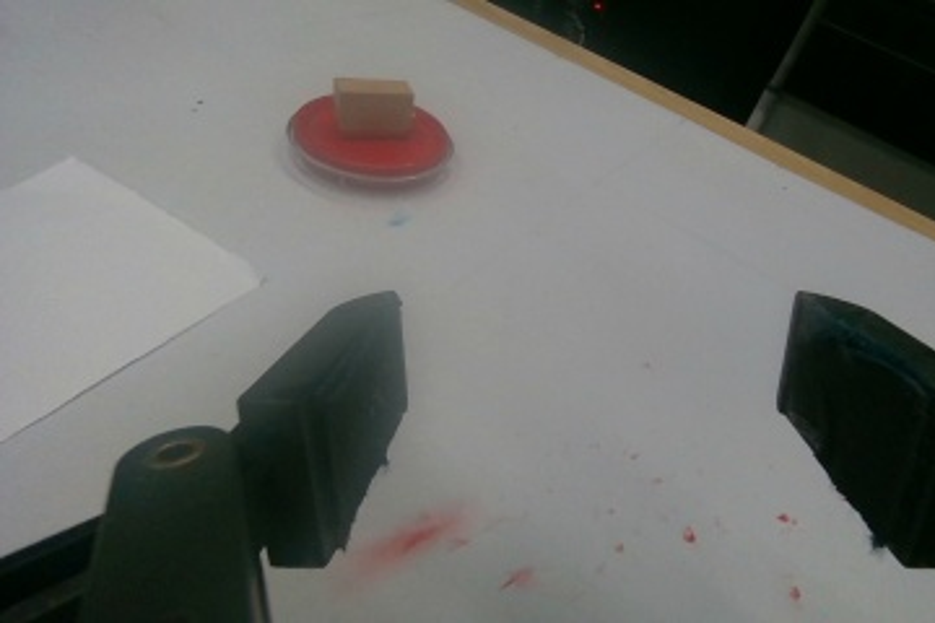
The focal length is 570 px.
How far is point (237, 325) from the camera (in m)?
0.20
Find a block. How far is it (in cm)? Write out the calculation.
Location: (377, 107)
Edges: (336, 107), (414, 107)
Span in pixels = 414 - 336 = 78 px
Actual span ~ 3.6 cm
Depth = focal length * actual span / span in pixels = 570 * 3.6 / 78 = 26.3 cm
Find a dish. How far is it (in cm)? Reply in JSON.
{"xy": [370, 146], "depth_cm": 27.2}
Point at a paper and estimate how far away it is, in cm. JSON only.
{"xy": [92, 289], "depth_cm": 19.2}
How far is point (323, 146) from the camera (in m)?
0.26
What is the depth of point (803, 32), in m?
1.44
